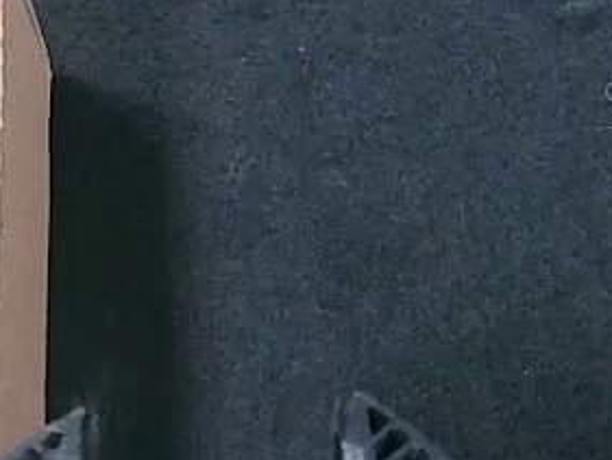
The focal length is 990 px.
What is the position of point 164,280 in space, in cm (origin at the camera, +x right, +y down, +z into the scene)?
(-3.0, 1.1, 21.0)

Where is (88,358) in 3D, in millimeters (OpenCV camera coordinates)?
(-45, 27, 202)

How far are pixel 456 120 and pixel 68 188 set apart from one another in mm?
87

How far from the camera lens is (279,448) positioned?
0.19 metres

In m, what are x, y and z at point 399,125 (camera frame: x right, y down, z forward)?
(0.020, -0.023, 0.225)

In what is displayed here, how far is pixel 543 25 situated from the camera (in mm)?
236

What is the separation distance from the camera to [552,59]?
9.12 inches

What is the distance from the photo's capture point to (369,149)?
0.22m

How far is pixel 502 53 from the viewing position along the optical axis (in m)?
0.23

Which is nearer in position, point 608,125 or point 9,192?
point 9,192

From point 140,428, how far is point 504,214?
0.09m

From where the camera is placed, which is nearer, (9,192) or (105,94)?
(9,192)

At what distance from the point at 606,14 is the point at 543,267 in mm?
64

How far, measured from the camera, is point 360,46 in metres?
0.23

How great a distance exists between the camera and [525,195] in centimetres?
21.7

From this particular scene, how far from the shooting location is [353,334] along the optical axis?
0.20 m

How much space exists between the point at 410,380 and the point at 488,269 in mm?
29

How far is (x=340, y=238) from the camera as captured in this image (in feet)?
0.70

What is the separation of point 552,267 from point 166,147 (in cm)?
8.7

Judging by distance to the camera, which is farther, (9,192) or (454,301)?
(454,301)
